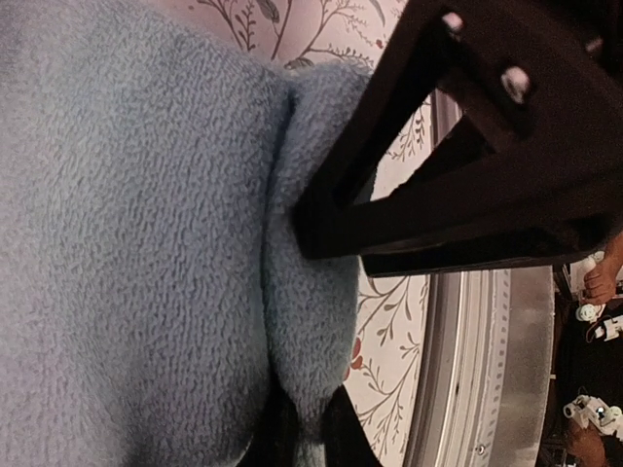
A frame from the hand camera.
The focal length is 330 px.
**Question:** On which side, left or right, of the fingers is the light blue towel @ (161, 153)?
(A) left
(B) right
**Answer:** A

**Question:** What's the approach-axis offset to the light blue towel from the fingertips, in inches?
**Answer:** 0.5 in.

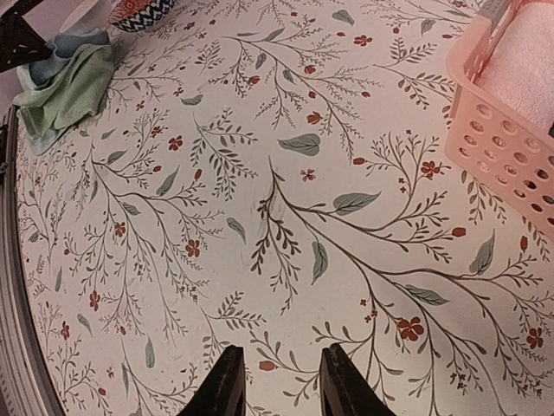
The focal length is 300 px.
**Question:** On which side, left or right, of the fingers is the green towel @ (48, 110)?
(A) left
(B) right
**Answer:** A

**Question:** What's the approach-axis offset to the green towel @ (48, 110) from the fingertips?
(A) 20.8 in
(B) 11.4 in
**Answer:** B

